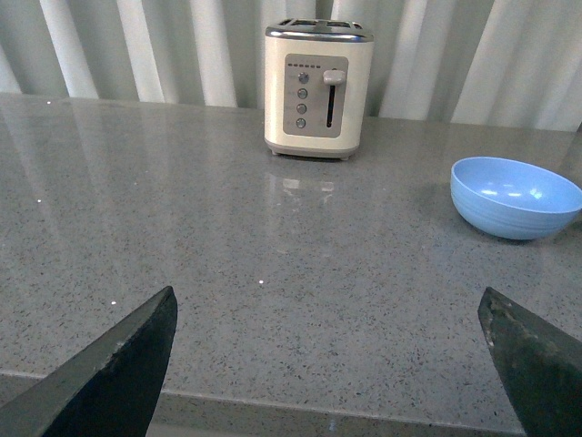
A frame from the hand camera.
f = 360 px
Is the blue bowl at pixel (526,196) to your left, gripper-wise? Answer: No.
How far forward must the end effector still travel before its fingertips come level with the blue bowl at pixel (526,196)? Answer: 31.6 centimeters.
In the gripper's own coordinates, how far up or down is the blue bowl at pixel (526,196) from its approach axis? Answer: Down 11.9 centimeters.
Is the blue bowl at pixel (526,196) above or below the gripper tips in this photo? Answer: Above.
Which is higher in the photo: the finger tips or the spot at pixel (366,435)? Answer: The finger tips.
